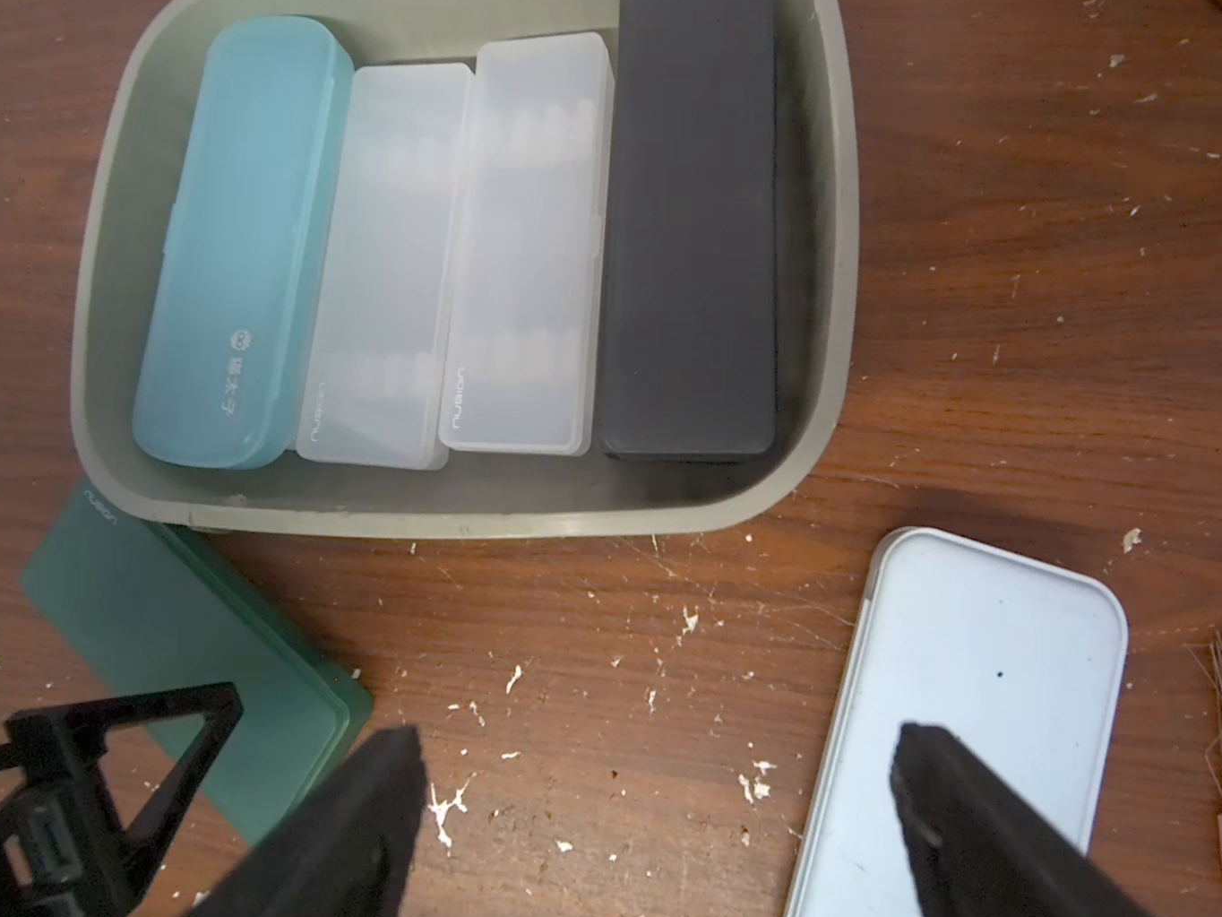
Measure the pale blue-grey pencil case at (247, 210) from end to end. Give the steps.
True span ≈ 21.8 cm
Opposite edges: (207, 467), (278, 16)
Span in pixels = √((278 - 207)² + (467 - 16)²) = 457 px
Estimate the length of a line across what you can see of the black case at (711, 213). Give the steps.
True span ≈ 7.0 cm
Opposite edges: (608, 213), (773, 213)
Span in pixels = 773 - 608 = 165 px
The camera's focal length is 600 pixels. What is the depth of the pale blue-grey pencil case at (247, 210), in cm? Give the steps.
Distance = focal length × true span / span in pixels = 600 × 21.8 / 457 = 28.6 cm
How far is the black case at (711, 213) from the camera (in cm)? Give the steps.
Distance = focal length × true span / span in pixels = 600 × 7.0 / 165 = 25.5 cm
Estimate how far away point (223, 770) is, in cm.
28.1
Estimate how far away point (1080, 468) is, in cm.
25.8
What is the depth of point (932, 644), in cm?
23.2
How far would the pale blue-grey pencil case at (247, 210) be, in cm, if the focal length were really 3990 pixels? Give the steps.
Distance = focal length × true span / span in pixels = 3990 × 21.8 / 457 = 190.3 cm
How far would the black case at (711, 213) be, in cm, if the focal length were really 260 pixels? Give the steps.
Distance = focal length × true span / span in pixels = 260 × 7.0 / 165 = 11.0 cm
